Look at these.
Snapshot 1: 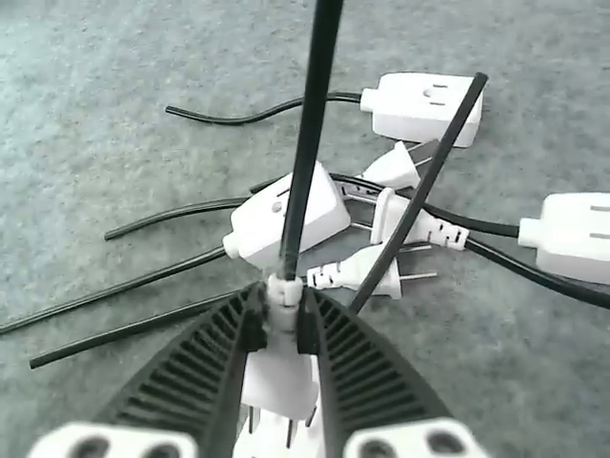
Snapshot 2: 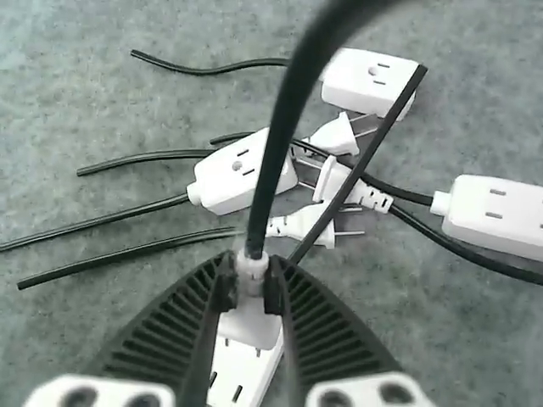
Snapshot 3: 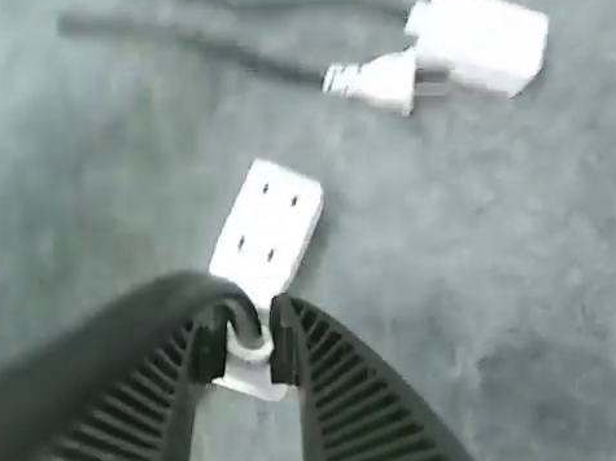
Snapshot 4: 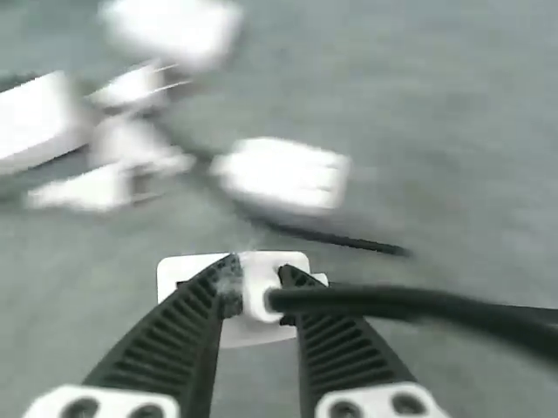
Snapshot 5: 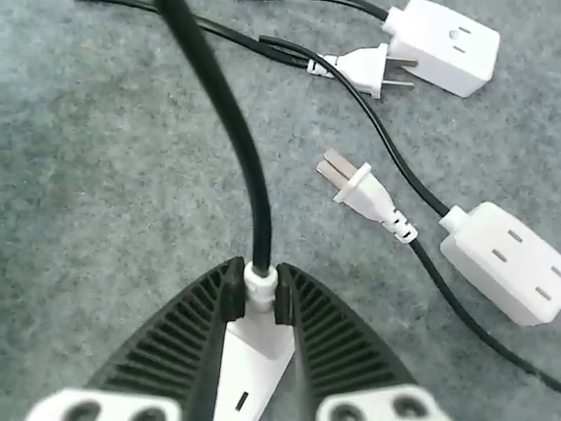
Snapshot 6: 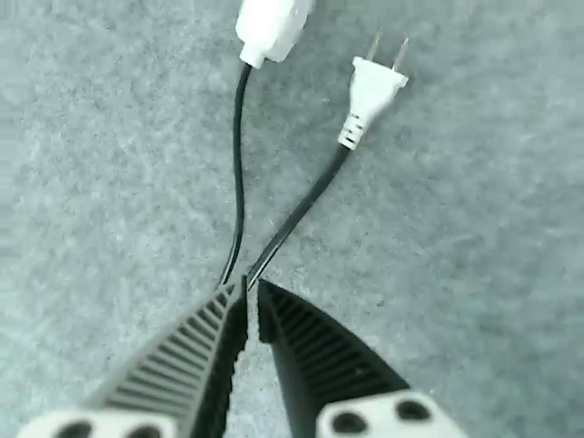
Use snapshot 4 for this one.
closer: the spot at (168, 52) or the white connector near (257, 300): the white connector near (257, 300)
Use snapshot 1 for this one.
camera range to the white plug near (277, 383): 13.0 cm
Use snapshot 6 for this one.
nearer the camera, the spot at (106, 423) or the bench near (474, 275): the spot at (106, 423)
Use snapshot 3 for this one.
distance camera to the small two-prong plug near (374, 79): 25.1 cm
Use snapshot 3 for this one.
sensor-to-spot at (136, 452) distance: 8.2 cm
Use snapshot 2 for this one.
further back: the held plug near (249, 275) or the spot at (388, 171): the spot at (388, 171)
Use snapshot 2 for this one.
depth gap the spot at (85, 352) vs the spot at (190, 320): 9.7 cm
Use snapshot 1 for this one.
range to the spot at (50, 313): 21.6 cm
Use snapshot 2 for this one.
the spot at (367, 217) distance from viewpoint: 19.5 cm
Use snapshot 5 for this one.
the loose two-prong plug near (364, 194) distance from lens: 16.8 cm
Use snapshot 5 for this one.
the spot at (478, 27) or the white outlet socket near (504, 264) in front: the white outlet socket near (504, 264)
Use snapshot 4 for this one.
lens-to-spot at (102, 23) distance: 21.8 cm
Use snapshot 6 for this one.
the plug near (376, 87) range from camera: 16.3 cm
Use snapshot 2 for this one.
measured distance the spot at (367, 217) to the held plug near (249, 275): 9.4 cm
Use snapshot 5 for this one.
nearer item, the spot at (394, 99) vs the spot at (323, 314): the spot at (323, 314)
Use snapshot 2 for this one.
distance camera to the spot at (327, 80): 20.1 cm
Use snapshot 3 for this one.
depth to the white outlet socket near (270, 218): 21.7 cm
